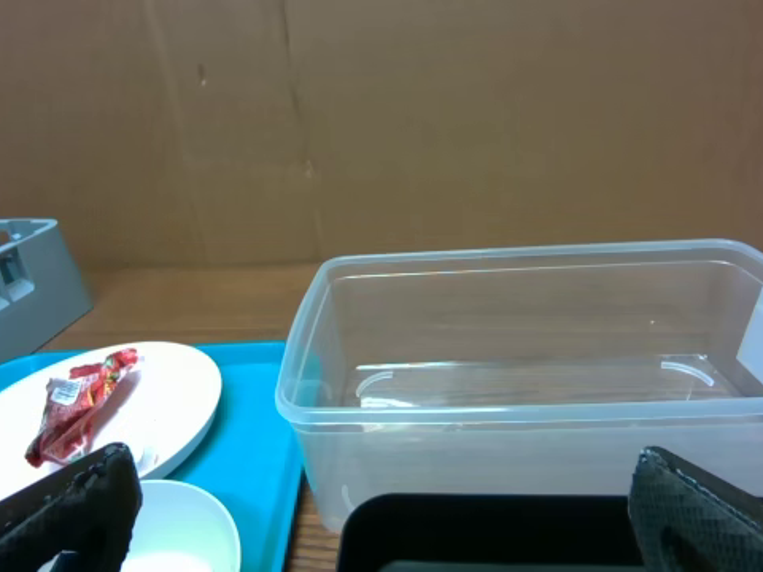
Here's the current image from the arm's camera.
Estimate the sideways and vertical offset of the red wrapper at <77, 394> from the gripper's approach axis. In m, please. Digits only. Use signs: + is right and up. -0.238, -0.172
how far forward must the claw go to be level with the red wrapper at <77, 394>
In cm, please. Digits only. 25.1
